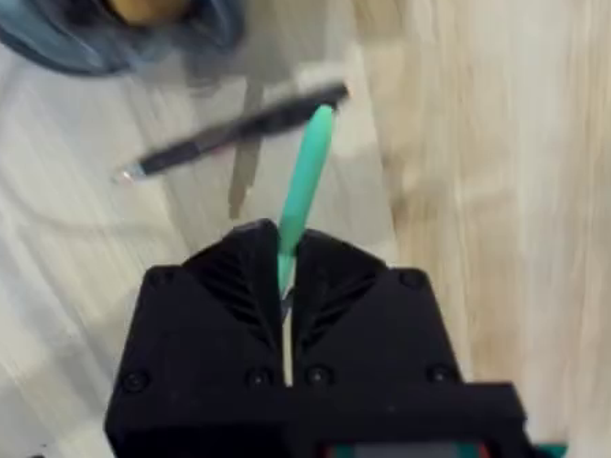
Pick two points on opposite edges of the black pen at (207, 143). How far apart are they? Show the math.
Physical size ≈ 14.5 cm
Edges: (114, 177), (347, 93)
Apparent size = √((347 − 114)² + (177 − 93)²) = 248 px
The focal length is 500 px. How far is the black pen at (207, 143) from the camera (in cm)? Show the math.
Distance = focal length × physical size ÷ apparent size = 500 × 14.5 ÷ 248 = 29.2 cm
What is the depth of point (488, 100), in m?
0.316
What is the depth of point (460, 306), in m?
0.388
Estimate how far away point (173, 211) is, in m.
0.310
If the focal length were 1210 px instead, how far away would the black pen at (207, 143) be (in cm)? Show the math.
Distance = focal length × physical size ÷ apparent size = 1210 × 14.5 ÷ 248 = 70.7 cm
